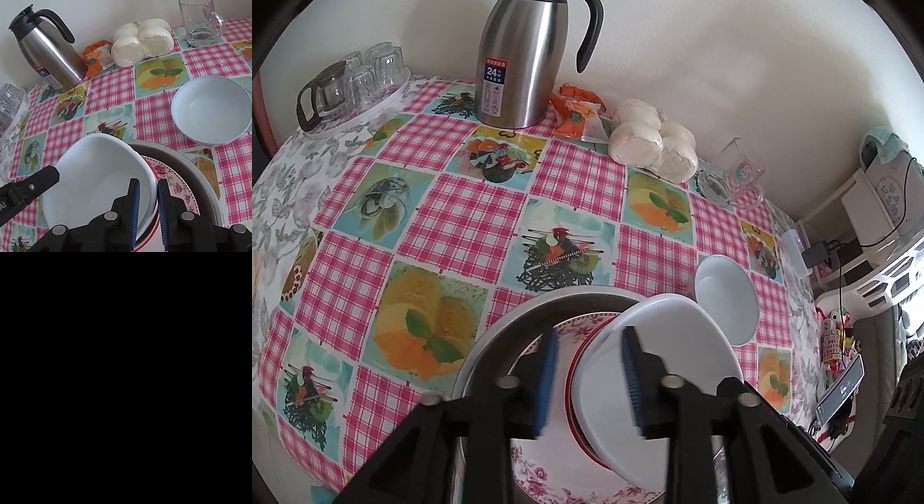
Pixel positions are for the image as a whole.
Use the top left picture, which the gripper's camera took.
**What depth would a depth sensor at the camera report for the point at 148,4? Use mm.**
The depth is 409 millimeters.

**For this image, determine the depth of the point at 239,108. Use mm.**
Maybe 193 millimeters.

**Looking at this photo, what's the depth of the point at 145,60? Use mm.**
Estimated at 396 millimeters.

